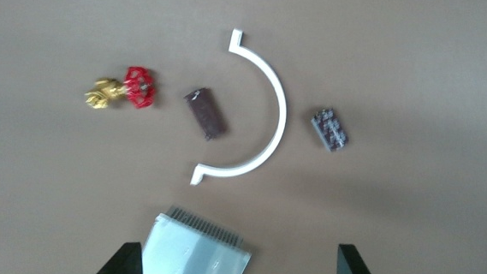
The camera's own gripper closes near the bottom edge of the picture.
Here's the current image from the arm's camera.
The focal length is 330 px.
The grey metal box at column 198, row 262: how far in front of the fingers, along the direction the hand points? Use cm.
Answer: ~25.6 centimeters
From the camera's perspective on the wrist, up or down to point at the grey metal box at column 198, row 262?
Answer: down
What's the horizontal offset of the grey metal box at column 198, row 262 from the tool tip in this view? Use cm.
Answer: left by 7.0 centimeters
